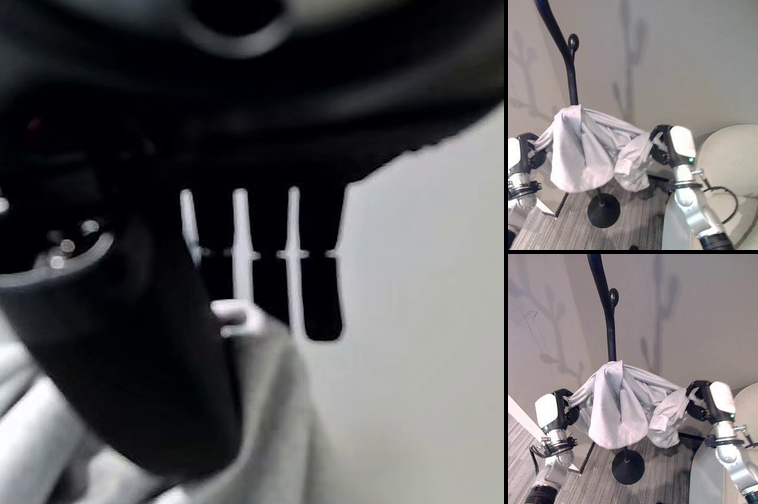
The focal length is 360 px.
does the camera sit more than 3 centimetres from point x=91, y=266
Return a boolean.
True
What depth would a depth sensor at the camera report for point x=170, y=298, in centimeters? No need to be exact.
7
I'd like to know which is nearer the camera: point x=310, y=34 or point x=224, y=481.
point x=310, y=34
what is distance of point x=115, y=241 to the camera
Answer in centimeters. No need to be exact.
6
